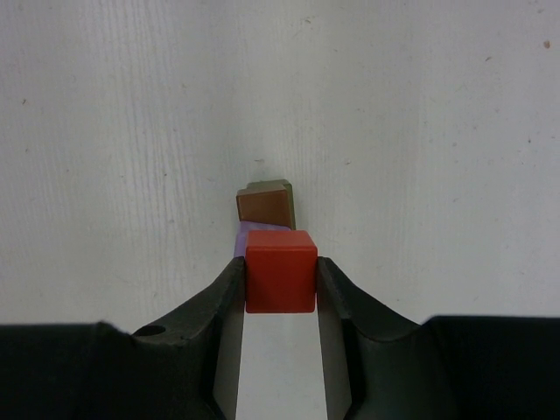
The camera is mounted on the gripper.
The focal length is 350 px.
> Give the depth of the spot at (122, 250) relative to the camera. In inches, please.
9.9 inches.
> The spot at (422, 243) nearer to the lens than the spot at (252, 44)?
No.
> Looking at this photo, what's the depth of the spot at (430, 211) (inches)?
10.6 inches.
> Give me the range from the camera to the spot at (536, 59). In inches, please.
10.0 inches.
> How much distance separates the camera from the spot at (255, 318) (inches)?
10.7 inches.
